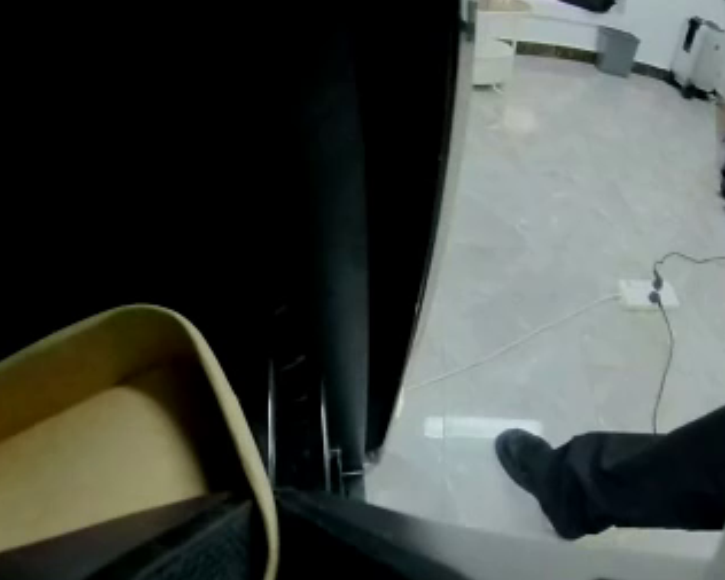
camera distance: the surface at (x=538, y=175) less than the surface at (x=168, y=466)? True or false? Answer: False.
camera distance: the surface at (x=455, y=370) less than the surface at (x=92, y=377)? True or false? Answer: False.
camera distance: the surface at (x=533, y=218) less than the surface at (x=519, y=301)? True or false? Answer: False.
Estimate the camera's range to the surface at (x=157, y=393). Answer: Approx. 4.6 inches.
How long would a straight line from the surface at (x=519, y=301) to the surface at (x=538, y=175) be? Answer: Approx. 26.1 inches.
Please give distance of the surface at (x=92, y=377) from the surface at (x=157, y=393). Answer: Approx. 1.1 inches.
Work out how far the surface at (x=533, y=218) is from the surface at (x=455, y=370). Answer: Approx. 26.7 inches.
